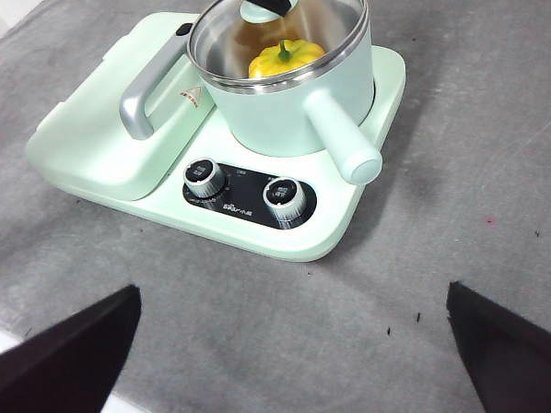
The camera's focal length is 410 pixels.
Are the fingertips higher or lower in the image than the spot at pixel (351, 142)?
Lower
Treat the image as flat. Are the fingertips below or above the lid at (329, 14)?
Below
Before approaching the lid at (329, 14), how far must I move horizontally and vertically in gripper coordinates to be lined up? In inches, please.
1.3 inches to the right; 3.6 inches up
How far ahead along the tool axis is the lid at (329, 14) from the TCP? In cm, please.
About 31.9 centimetres
